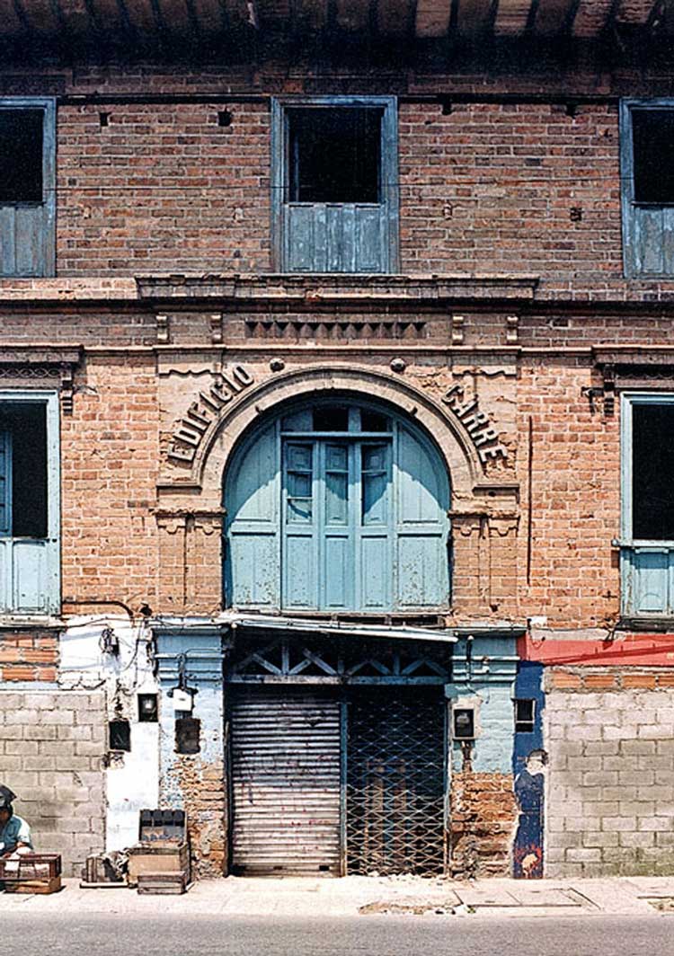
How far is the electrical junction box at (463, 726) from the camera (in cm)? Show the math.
Endpoints: (463, 708), (463, 741)
Actual size ≈ 34.8 cm
Size in the image = 741 - 708 = 33 px
Focal length ≈ 1220 px
Depth = focal length · actual size / size in the image = 1220 · 34.8 / 33 = 1286.5 cm
